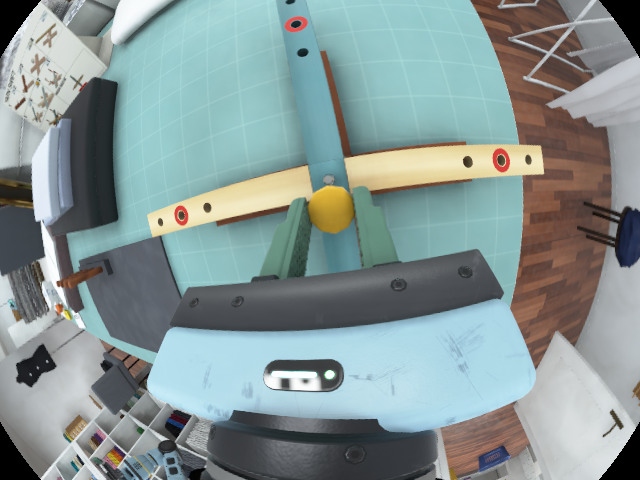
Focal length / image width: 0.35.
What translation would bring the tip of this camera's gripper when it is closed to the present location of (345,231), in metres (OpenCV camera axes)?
(0.014, 0.017, 0.038)

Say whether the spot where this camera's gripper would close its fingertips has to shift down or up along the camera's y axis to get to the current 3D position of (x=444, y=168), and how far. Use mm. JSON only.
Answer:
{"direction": "up", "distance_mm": 36}

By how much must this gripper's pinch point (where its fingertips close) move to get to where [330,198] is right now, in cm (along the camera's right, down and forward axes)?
(-0.1, -0.2, -1.1)

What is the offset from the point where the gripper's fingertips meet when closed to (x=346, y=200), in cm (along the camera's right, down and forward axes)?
(0.9, -0.1, -1.2)

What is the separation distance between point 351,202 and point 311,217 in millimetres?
28

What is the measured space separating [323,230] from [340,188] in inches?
1.17

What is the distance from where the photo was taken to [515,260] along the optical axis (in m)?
0.223

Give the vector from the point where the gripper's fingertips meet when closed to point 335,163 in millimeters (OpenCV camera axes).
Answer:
(5, -39, 24)

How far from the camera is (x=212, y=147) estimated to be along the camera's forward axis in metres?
0.247

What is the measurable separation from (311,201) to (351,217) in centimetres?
2.8

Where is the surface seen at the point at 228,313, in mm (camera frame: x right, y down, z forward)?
(-29, 24, 64)

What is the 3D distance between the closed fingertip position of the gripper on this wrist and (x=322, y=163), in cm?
4.7

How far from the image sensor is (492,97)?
6.91 inches

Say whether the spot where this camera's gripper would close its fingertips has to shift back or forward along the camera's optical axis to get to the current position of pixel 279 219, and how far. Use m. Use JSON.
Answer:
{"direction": "forward", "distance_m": 0.108}

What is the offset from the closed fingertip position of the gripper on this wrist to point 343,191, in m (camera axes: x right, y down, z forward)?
(0.007, -0.006, -0.013)

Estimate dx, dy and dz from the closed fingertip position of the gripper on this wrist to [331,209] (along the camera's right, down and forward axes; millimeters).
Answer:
(-1, 5, -9)

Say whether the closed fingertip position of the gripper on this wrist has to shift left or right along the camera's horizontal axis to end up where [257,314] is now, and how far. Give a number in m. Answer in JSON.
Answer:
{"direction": "left", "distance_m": 0.027}

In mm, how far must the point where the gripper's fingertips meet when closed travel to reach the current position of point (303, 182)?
46

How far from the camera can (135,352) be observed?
1.430ft

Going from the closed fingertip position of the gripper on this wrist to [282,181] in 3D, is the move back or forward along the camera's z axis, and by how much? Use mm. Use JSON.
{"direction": "forward", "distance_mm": 35}
